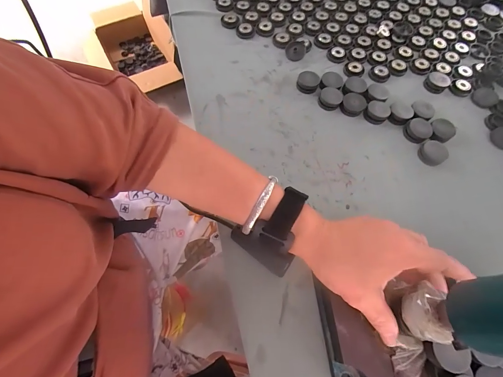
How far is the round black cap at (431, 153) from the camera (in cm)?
37.2
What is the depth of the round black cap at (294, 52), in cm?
44.3
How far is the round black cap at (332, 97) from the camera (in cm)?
40.2
